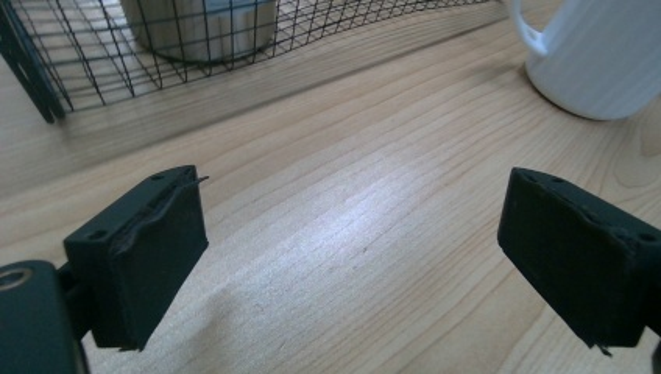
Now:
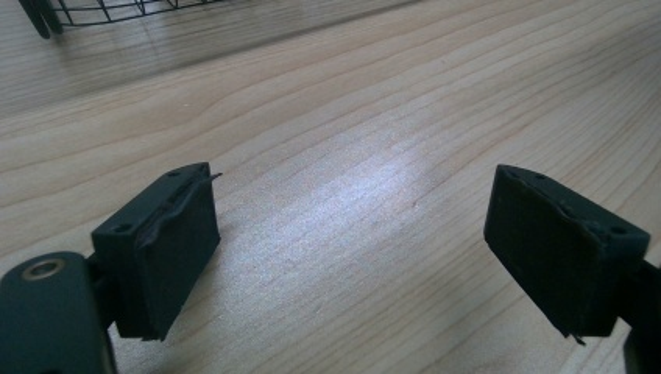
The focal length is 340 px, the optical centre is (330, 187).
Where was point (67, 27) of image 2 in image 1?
[69, 112]
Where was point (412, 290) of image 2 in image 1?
[363, 325]
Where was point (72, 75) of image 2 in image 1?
[72, 153]
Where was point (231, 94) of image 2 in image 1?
[208, 161]
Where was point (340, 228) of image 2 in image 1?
[302, 274]
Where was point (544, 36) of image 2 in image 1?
[482, 91]
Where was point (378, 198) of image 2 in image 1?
[334, 246]
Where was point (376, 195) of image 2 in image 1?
[333, 243]
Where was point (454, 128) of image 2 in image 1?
[401, 179]
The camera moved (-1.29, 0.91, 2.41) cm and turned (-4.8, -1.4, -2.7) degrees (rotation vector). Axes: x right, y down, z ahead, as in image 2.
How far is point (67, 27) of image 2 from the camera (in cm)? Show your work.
Match in image 1: (69, 112)
Lens distortion: small
Corrected for the turn = (69, 112) rotated by (4.8, 1.4, 2.7) degrees = (80, 71)
Shift in y = 71 - 27 = 44 px
Pixels from centre = 71 - 187 = -116 px
Depth = (focal length * move down - pixels from centre * move ahead) / shift = (340 * 0.91 - (-116) * 2.41) / 44 = (309.4 - (-279.56)) / 44 = 588.96 / 44 = 13.4 cm
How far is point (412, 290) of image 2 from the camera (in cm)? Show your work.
Match in image 1: (363, 325)
Lens distortion: small
Corrected for the turn = (363, 325) rotated by (4.8, 1.4, 2.7) degrees = (365, 295)
Shift in x = 365 - 412 = -47 px
Pixels from centre = 365 - 330 = 35 px
Depth = (focal length * move right - pixels from centre * move ahead) / shift = (340 * (-1.29) - 35 * 2.41) / (-47) = (-438.6 - 84.35) / (-47) = -522.95 / (-47) = 11.1 cm
